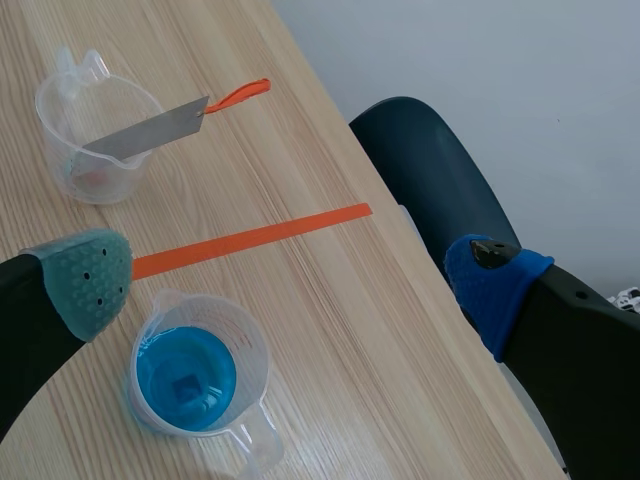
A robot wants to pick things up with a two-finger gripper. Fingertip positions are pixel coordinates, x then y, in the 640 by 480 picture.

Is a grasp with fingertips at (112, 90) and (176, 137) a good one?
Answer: No

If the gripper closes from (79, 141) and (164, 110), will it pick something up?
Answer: Yes

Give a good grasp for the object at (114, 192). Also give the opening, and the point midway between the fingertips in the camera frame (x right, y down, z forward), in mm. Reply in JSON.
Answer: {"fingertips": [[139, 80], [252, 123]], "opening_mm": 90, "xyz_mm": [-101, -107, 310]}

